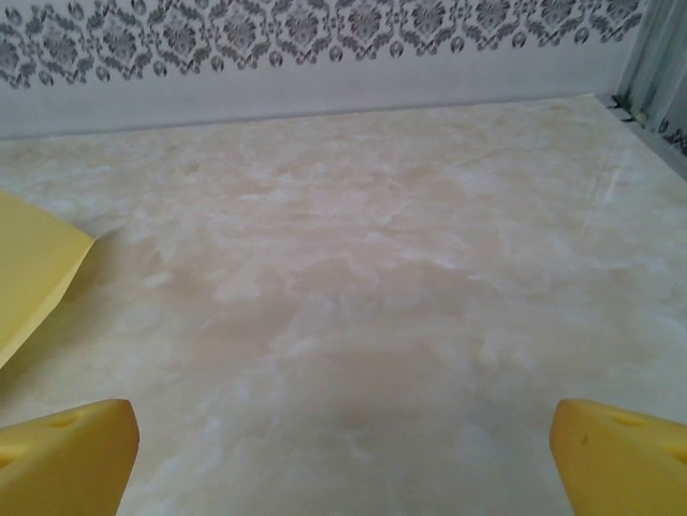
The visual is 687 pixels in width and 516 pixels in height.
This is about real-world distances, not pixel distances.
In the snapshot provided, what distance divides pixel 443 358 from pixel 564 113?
296 mm

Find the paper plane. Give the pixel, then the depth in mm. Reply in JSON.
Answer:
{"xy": [32, 269], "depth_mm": 249}

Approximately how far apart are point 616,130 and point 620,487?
36.7 cm

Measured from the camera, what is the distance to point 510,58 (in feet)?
1.382

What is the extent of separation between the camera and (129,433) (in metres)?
0.091

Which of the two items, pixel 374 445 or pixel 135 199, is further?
pixel 135 199

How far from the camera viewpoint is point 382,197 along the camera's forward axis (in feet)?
1.006

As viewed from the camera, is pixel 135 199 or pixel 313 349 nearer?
pixel 313 349

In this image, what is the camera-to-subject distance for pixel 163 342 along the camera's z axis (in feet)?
0.738

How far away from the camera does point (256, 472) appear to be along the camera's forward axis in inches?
6.81

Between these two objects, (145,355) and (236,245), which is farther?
(236,245)

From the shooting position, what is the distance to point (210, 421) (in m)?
0.190

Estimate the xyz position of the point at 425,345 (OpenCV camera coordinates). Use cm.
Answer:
(4.1, 4.2, 21.2)

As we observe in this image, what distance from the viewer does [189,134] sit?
1.319ft

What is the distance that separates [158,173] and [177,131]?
76 mm

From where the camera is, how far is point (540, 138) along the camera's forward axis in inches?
13.85

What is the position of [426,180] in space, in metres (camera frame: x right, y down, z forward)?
(0.063, -0.062, 0.319)

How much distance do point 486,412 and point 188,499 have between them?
0.424ft
